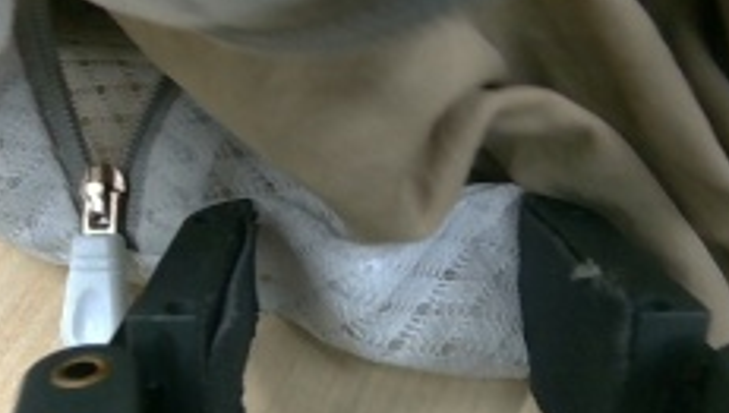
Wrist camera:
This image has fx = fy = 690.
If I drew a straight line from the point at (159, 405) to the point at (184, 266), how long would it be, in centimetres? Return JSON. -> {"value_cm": 1.7}
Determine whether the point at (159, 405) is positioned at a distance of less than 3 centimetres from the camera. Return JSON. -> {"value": false}
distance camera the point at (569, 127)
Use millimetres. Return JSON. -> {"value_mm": 89}
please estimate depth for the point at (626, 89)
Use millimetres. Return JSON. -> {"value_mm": 91}
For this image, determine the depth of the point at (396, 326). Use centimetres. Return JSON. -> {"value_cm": 9.4}
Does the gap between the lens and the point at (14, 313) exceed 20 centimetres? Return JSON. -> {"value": false}
